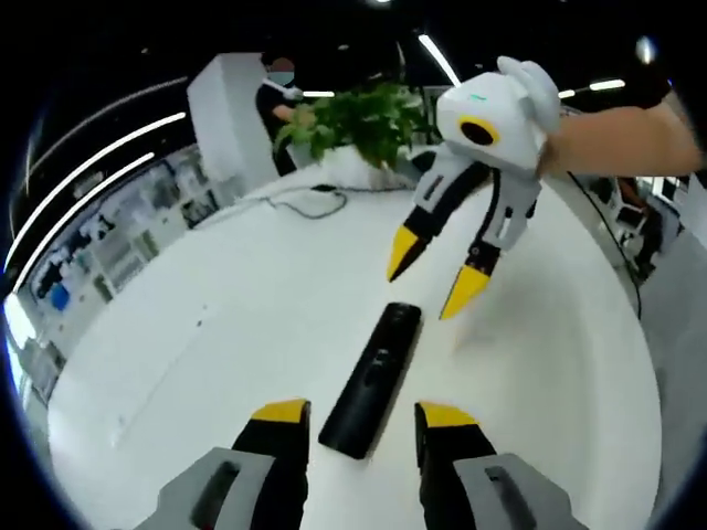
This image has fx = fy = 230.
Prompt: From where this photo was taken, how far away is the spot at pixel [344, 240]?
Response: ~39.5 centimetres

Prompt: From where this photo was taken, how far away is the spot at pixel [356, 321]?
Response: ~24.8 centimetres

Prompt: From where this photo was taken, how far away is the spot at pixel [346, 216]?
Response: ~47.6 centimetres

